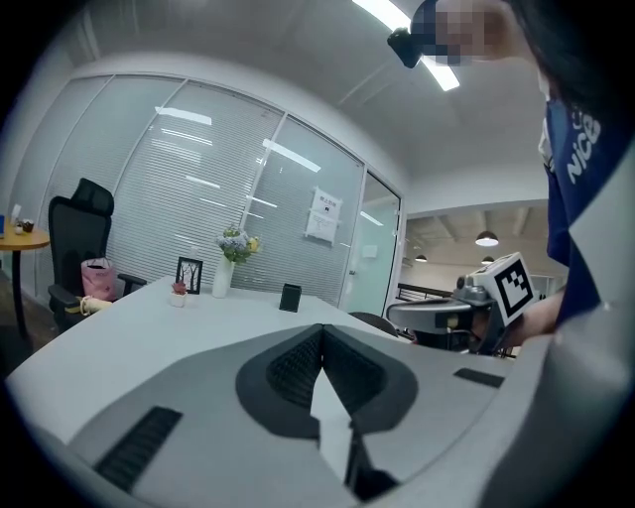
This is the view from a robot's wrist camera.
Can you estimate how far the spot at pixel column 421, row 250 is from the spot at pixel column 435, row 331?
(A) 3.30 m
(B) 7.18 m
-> (B)
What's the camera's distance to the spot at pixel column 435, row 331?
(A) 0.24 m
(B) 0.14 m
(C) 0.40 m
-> (B)
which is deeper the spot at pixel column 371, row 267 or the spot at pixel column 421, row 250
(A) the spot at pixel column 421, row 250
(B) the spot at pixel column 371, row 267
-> (A)
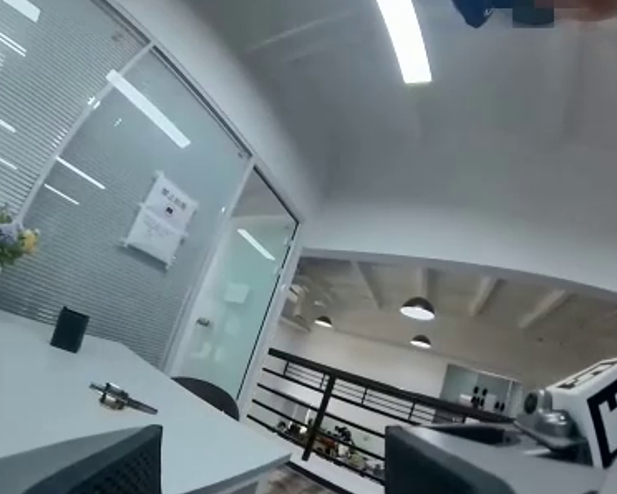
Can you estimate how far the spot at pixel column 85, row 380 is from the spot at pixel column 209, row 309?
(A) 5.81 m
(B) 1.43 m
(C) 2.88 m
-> (B)
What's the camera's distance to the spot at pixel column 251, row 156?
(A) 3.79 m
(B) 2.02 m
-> (B)
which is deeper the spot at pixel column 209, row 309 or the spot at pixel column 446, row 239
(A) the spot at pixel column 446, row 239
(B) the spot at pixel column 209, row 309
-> (A)
